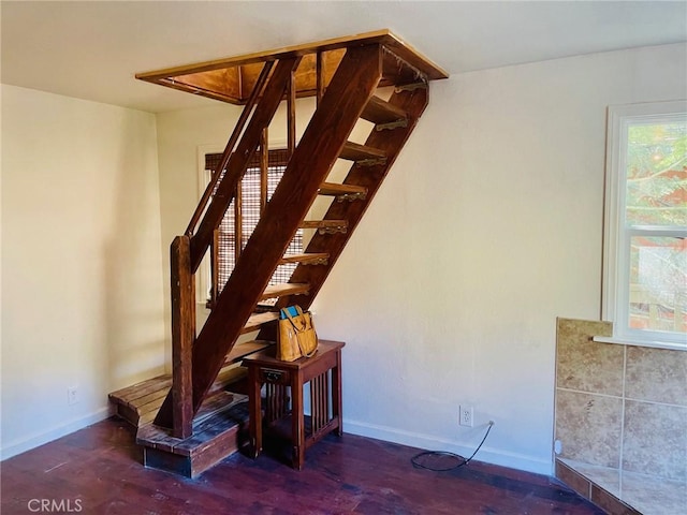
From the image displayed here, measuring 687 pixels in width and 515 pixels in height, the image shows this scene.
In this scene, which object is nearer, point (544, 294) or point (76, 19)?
point (76, 19)

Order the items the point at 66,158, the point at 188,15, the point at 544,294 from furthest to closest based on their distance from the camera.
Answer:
the point at 66,158 → the point at 544,294 → the point at 188,15

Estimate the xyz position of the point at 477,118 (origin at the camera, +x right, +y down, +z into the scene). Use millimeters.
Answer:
(784, -816, 3020)

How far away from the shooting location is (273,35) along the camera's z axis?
2402 millimetres

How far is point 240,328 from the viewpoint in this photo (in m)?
2.92

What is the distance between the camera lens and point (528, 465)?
2.98m

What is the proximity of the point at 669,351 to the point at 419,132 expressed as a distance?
182 centimetres

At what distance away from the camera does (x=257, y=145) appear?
2.80 meters

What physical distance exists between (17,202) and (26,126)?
1.60 feet

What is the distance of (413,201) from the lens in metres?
3.23

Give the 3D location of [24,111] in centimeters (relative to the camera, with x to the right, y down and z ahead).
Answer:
(-202, -92, 325)

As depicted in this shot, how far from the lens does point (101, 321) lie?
3.81 m

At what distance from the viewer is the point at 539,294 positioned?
291 centimetres

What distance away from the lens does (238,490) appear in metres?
2.80

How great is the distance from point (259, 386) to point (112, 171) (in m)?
2.01

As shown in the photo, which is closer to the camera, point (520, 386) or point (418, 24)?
point (418, 24)

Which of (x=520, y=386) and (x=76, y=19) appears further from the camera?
(x=520, y=386)

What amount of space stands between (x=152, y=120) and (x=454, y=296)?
110 inches

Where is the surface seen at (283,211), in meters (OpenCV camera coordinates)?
(-0.31, -0.24, 2.67)

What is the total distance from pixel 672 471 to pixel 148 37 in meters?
3.35

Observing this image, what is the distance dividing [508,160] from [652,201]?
2.49ft

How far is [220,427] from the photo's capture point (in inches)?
126

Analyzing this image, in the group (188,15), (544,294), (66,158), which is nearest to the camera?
(188,15)
